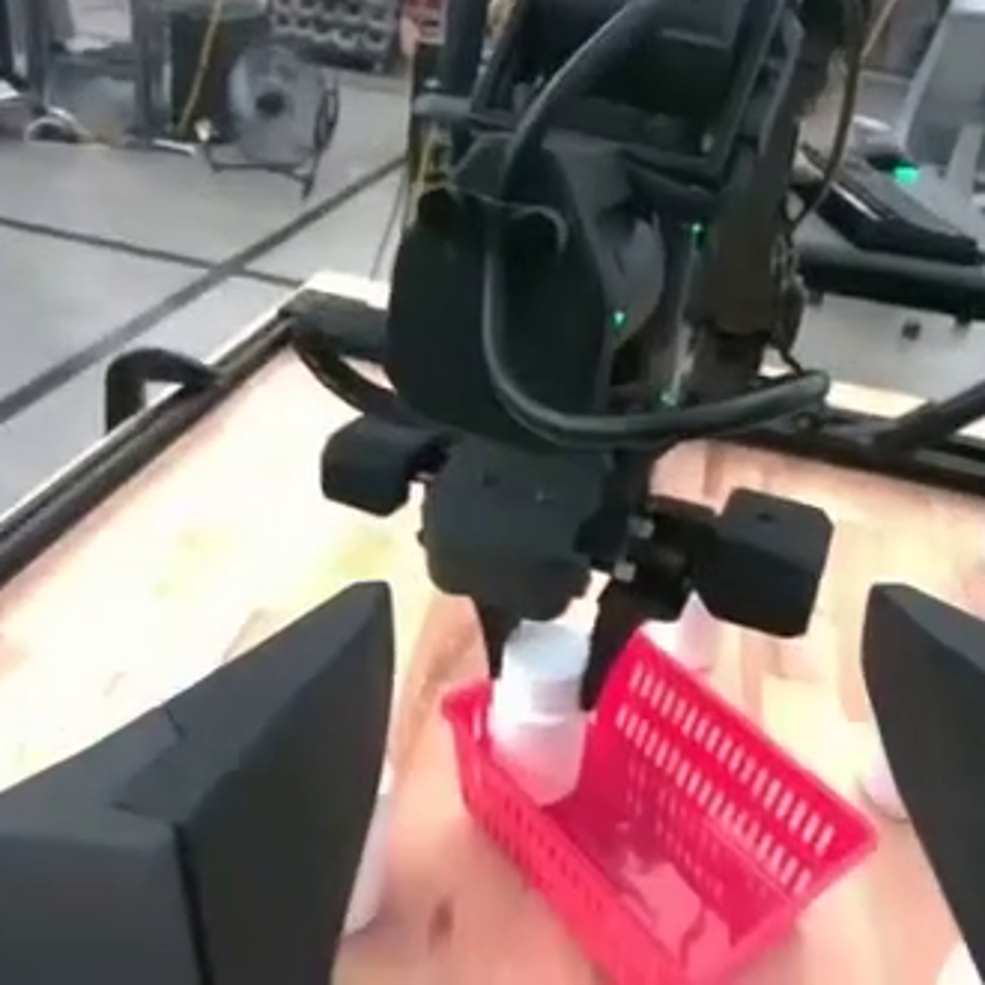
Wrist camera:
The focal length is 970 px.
> Considering only down and up in the image, which one backs the gripper off from the bottle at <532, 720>?
up
> To back the gripper away from the bottle along the image's horizontal axis, should it move left or right?
right
> If we want the gripper farther from the red basket at <699, 837>, do we nudge it right or left?
left
> Considering only down and up in the image, which one brings the gripper closer to the red basket at <699, 837>?
down
